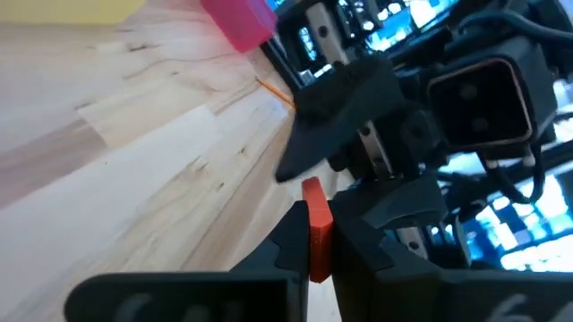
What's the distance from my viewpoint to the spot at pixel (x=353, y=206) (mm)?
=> In this image, the depth of the spot at pixel (x=353, y=206) is roughly 145 millimeters.
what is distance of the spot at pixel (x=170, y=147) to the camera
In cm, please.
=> The camera is separated from the spot at pixel (x=170, y=147) by 26.8 centimeters.
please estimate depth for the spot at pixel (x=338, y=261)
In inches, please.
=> The spot at pixel (x=338, y=261) has a depth from the camera of 3.2 inches.
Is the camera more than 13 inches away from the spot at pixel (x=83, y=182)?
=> No
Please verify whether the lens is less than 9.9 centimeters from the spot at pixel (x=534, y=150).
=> No
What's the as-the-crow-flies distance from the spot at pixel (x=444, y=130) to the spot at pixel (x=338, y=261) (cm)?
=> Measured in 3D, the distance from the spot at pixel (x=444, y=130) to the spot at pixel (x=338, y=261) is 12.3 centimeters.
